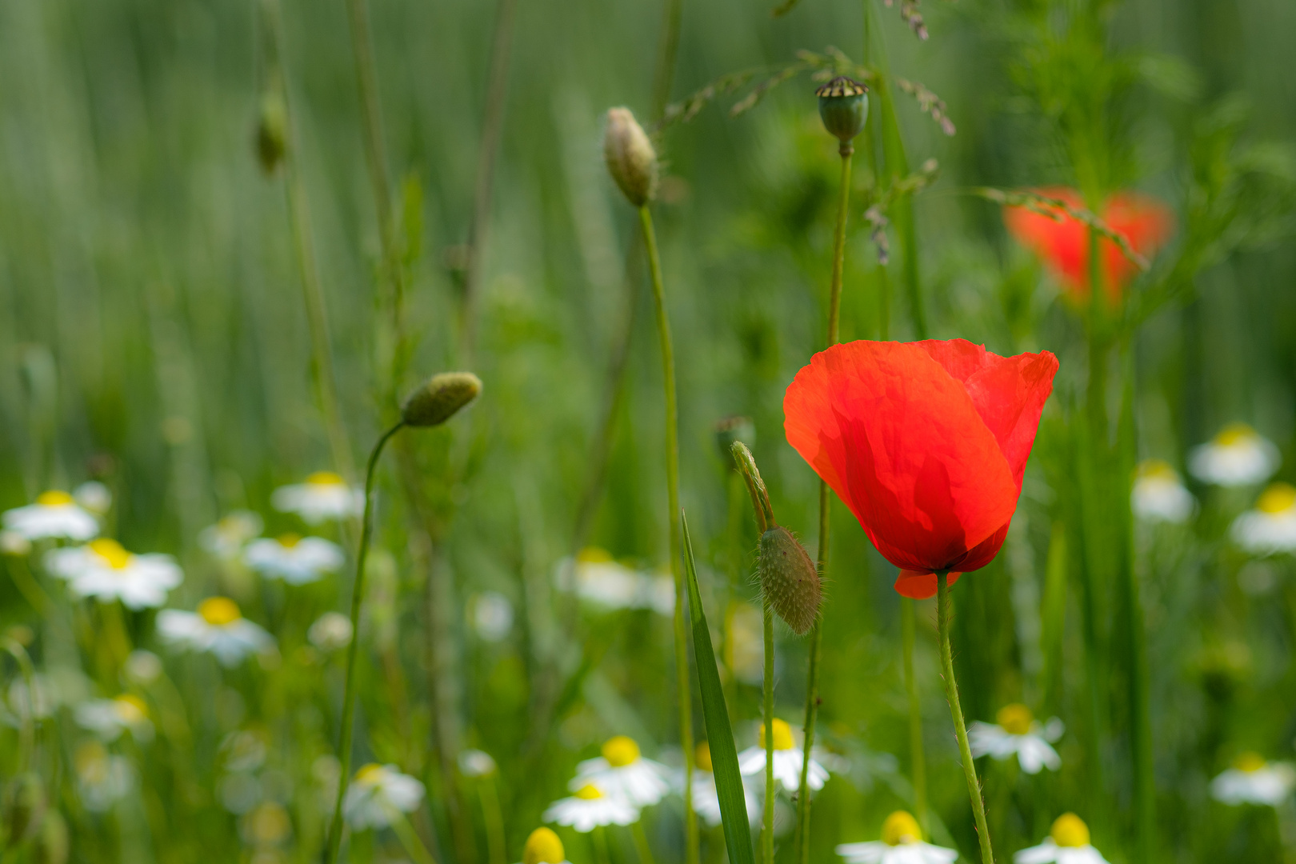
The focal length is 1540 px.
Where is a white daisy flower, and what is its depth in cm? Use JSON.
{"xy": [115, 573], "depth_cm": 44.9}
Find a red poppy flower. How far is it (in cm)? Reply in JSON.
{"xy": [921, 446], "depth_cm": 25.4}
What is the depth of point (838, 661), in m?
0.466
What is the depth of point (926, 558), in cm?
26.3
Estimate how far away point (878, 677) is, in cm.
49.9
